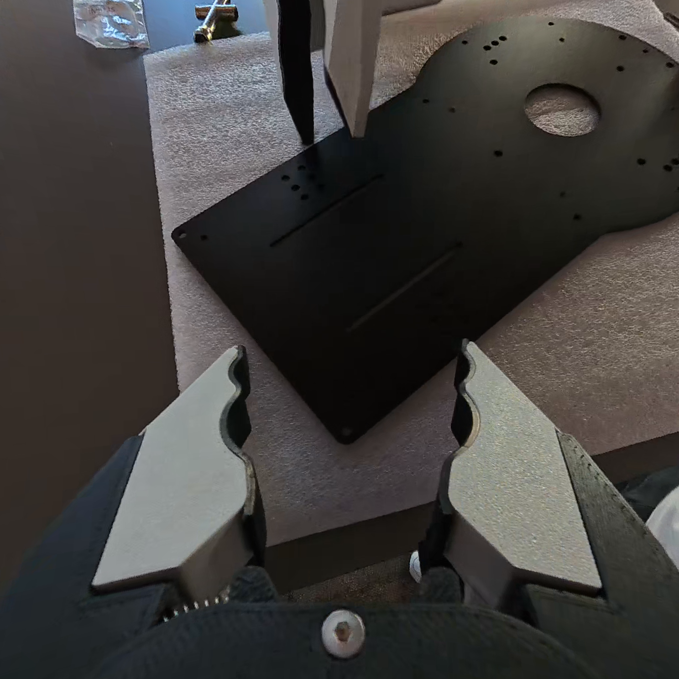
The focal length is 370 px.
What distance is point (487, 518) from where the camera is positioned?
65 mm

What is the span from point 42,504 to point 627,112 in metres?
0.328

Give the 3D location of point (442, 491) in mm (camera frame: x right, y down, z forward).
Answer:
(21, 31, 71)

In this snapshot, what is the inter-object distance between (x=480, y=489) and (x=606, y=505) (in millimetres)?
24

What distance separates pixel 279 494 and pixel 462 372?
0.079 metres

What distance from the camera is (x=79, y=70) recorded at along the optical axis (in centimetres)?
24.3

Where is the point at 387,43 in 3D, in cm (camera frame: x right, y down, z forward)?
(3.0, -17.3, 23.9)

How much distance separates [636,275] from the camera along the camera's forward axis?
16.3 cm

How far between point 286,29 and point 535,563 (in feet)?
0.733

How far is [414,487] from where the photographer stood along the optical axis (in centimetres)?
13.0

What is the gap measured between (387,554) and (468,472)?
68 millimetres

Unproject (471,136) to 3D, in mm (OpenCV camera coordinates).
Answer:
(69, -103, 201)

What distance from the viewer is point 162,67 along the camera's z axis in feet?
0.786

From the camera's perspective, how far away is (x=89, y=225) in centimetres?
19.2

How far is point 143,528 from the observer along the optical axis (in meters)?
0.066

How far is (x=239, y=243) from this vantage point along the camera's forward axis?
7.03 inches

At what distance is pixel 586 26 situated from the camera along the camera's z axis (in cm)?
23.7

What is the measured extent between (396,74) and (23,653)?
10.79 inches
